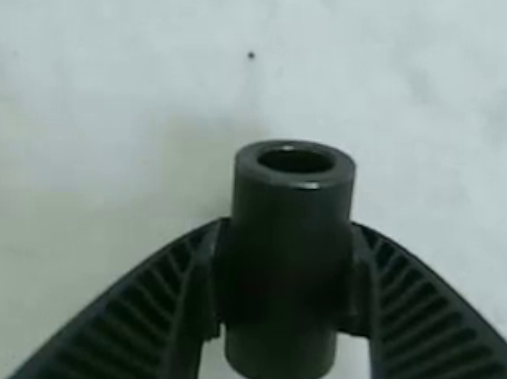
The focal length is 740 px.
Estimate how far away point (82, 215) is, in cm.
13.5
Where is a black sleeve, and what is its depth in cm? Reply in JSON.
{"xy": [289, 263], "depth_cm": 11.3}
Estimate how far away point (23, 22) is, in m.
0.131
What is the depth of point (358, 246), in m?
0.120
